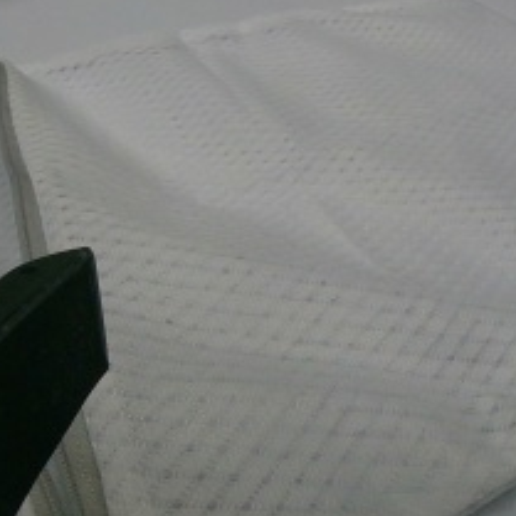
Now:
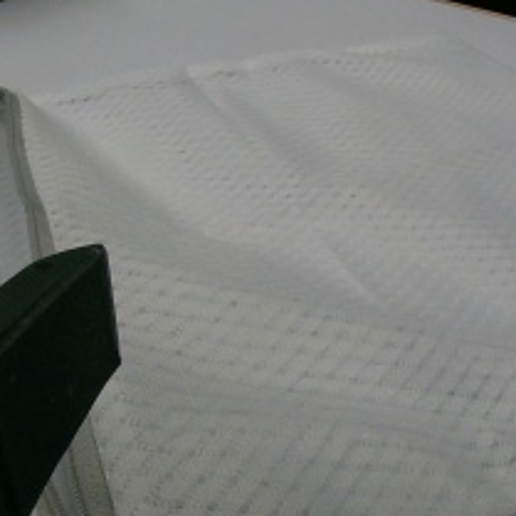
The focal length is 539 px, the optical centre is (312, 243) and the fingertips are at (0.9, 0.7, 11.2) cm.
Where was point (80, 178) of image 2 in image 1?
[68, 147]
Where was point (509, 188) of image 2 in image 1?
[514, 148]
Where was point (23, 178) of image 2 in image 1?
[9, 148]
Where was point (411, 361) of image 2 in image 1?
[408, 326]
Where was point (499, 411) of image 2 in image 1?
[500, 375]
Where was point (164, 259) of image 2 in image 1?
[154, 227]
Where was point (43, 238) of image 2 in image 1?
[28, 207]
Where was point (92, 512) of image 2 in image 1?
[80, 482]
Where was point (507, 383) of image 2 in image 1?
[508, 347]
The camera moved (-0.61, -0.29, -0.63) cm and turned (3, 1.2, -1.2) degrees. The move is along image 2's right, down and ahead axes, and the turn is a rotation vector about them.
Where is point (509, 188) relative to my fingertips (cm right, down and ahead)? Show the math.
Match in image 1: (514, 148)
Lens distortion: small
Corrected for the turn = (514, 148) rotated by (-3, -1.2, 1.2) degrees = (501, 182)
Disparity in x = 501 - 509 = -8 px, too small to triangulate
Depth by eye: about 25.5 cm
Right of the camera = (x - centre x) * depth / focal length = (509 - 312) * 25.5 / 539 = 9.3 cm
Down from the camera = (y - centre y) * depth / focal length = (188 - 243) * 25.5 / 539 = -2.6 cm
Offset = (right, down, depth) - fingertips = (9.3, -2.6, 25.5) - (0.9, 0.7, 11.2) = (8.4, -3.3, 14.3) cm
Between the fingers? no
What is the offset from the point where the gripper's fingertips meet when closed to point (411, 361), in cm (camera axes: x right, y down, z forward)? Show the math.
Match in image 1: (408, 326)
Lens distortion: small
Corrected for the turn = (408, 326) rotated by (-3, -1.2, 1.2) degrees = (395, 357)
Disparity in x = 395 - 411 = -16 px
Pixels from centre = 395 - 312 = 83 px
Depth = (focal length * move right - pixels from centre * move ahead) / disparity = (539 * (-0.61) - 83 * (-0.63)) / (-16) = (-328.79 - (-52.29)) / (-16) = -276.5 / (-16) = 17.3 cm
Right of the camera = (x - centre x) * depth / focal length = (411 - 312) * 17.3 / 539 = 3.2 cm
Down from the camera = (y - centre y) * depth / focal length = (361 - 243) * 17.3 / 539 = 3.8 cm
Offset = (right, down, depth) - fingertips = (3.2, 3.8, 17.3) - (0.9, 0.7, 11.2) = (2.3, 3.1, 6.1) cm
Between the fingers? no
